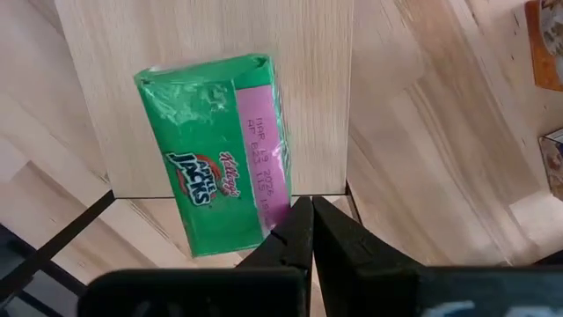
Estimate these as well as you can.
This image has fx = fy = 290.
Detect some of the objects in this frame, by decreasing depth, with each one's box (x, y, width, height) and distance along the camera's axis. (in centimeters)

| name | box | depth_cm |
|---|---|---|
| brown box | [524, 0, 39, 91] | 23.0 |
| green cereal box | [135, 55, 155, 201] | 9.0 |

